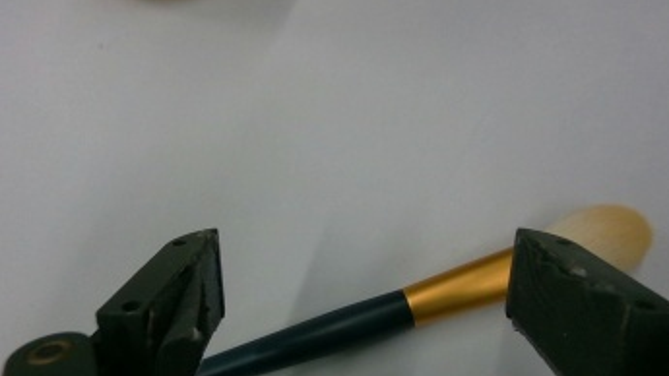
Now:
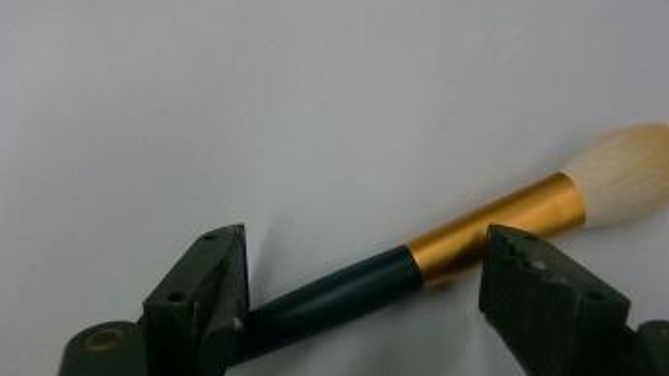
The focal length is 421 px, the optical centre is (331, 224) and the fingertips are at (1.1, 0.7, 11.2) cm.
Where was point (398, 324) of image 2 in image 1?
[391, 354]
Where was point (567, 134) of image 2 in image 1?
[545, 204]
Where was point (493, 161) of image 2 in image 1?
[481, 225]
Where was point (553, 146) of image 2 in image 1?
[533, 214]
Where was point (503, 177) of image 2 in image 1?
[488, 238]
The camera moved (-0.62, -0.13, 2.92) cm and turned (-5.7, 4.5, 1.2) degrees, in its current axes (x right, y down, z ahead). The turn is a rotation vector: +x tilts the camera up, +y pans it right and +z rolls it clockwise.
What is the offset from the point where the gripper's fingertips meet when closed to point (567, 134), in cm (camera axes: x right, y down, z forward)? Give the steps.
In image 1: (545, 204)
Lens distortion: small
With the camera's turn undone = (545, 204) rotated by (5.7, -4.5, -1.2) degrees = (506, 159)
Parallax in x = 506 - 567 = -61 px
Pixels from centre = 506 - 331 = 175 px
Depth = (focal length × move right - pixels from centre × move ahead) / parallax = (421 × (-0.62) - 175 × 2.92) / (-61) = (-261.02 - 511) / (-61) = -772.02 / (-61) = 12.7 cm
Right of the camera = (x - centre x) × depth / focal length = (567 - 331) × 12.7 / 421 = 7.1 cm
Down from the camera = (y - centre y) × depth / focal length = (134 - 224) × 12.7 / 421 = -2.7 cm
From the fingertips = (right, down, depth) - fingertips = (7.1, -2.7, 12.7) - (1.1, 0.7, 11.2) = (6.0, -3.4, 1.5) cm
If I closed now, would that point be between the fingertips? no
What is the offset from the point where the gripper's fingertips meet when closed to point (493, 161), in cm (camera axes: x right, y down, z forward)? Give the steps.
In image 1: (481, 225)
Lens distortion: small
With the camera's turn undone = (481, 225) rotated by (5.7, -4.5, -1.2) degrees = (445, 181)
Parallax in x = 445 - 493 = -48 px
Pixels from centre = 445 - 331 = 114 px
Depth = (focal length × move right - pixels from centre × move ahead) / parallax = (421 × (-0.62) - 114 × 2.92) / (-48) = (-261.02 - 332.88) / (-48) = -593.9 / (-48) = 12.4 cm
Right of the camera = (x - centre x) × depth / focal length = (493 - 331) × 12.4 / 421 = 4.8 cm
Down from the camera = (y - centre y) × depth / focal length = (161 - 224) × 12.4 / 421 = -1.9 cm
From the fingertips = (right, down, depth) - fingertips = (4.8, -1.9, 12.4) - (1.1, 0.7, 11.2) = (3.7, -2.6, 1.2) cm
If I closed now, would that point be between the fingertips? no
